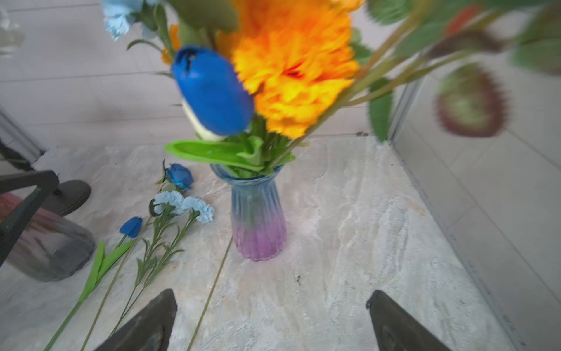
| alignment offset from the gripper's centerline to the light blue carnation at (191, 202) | 17.9 cm left / 13.6 cm down |
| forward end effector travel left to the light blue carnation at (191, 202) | 29.7 cm |
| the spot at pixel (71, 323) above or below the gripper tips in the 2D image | below |
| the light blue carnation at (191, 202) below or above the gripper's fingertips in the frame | above |
